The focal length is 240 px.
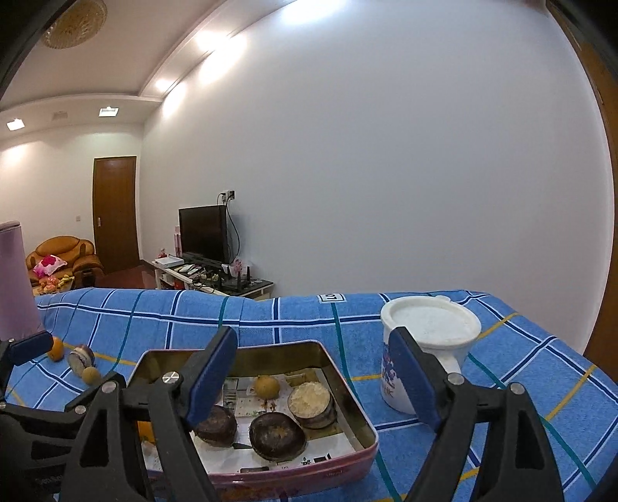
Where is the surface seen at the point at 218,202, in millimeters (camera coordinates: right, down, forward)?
(-779, -532, 1831)

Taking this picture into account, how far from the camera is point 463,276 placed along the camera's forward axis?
3.058 ft

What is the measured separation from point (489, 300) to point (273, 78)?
6.047 ft

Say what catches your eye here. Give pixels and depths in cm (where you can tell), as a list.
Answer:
- small yellow fruit [267,386]: 21.1 cm
- white lidded mug [429,348]

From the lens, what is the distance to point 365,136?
42.43 inches

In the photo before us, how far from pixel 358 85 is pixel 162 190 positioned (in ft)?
9.123

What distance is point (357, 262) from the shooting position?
4.101 feet

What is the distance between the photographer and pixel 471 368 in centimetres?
21.1

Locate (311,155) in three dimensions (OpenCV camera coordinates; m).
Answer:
(0.001, -0.650, 1.284)

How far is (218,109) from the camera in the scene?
1.709m

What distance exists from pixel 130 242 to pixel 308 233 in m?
3.889

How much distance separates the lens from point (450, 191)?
35.50 inches

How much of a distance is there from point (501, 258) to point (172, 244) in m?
3.138

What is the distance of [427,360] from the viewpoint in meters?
0.082

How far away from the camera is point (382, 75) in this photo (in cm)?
92.5

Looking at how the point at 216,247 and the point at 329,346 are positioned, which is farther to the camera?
the point at 216,247

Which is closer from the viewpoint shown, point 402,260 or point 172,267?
point 402,260

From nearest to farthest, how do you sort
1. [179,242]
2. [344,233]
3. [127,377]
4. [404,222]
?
[127,377] → [404,222] → [344,233] → [179,242]
